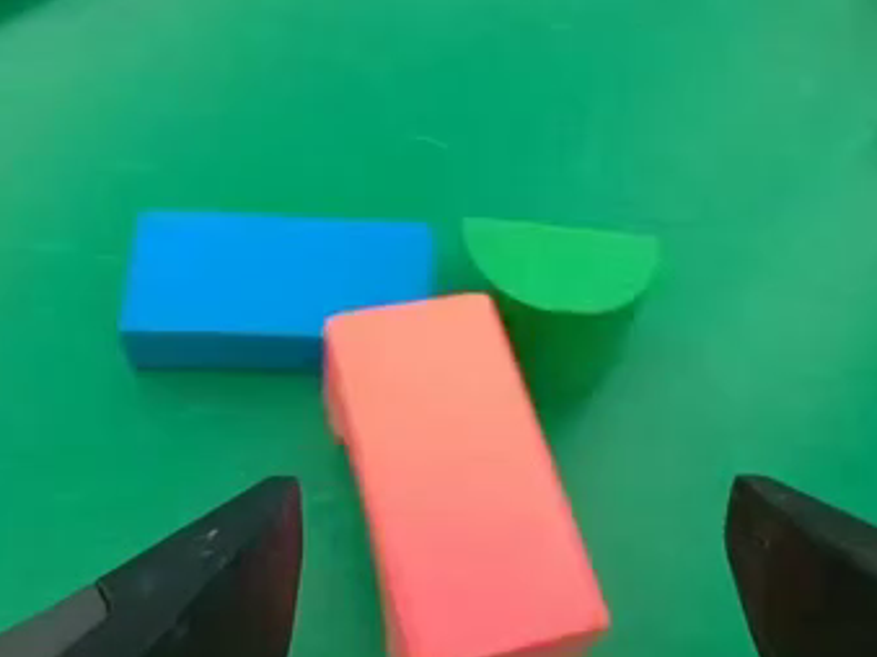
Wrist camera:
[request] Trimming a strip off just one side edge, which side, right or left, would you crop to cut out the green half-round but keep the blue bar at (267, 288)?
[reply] right
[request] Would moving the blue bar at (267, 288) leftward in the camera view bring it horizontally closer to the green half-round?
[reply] no
